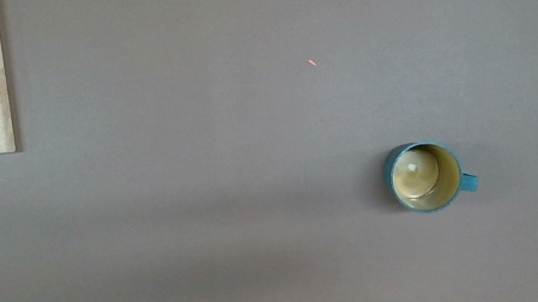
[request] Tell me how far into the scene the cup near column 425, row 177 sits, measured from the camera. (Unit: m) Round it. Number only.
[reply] 0.62
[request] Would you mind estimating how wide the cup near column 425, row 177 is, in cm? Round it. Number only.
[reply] 10
